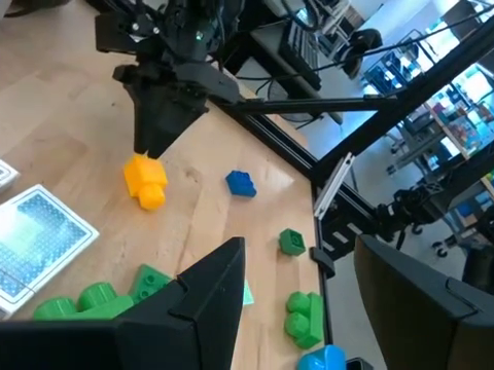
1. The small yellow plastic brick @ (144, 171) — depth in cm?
Maybe 35.6 centimeters.
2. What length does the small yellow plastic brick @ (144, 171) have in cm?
I'd guess 6.1 centimeters.
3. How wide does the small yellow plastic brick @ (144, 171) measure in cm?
4.0 centimeters
